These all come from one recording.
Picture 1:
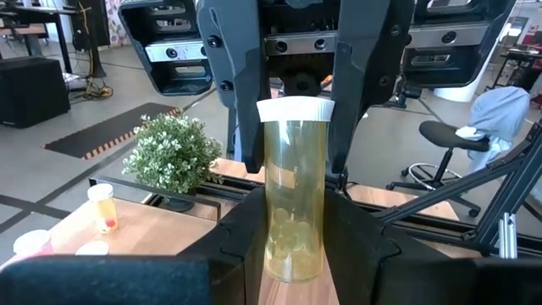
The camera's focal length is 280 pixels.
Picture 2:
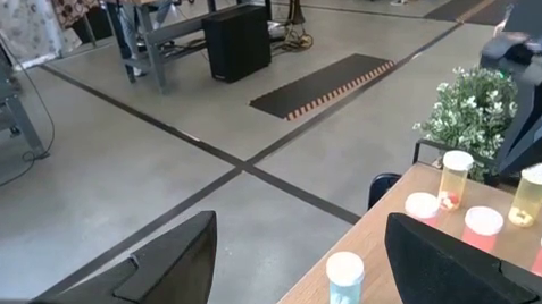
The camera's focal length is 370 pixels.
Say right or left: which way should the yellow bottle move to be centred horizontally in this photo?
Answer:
left
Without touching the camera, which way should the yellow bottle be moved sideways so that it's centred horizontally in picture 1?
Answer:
right
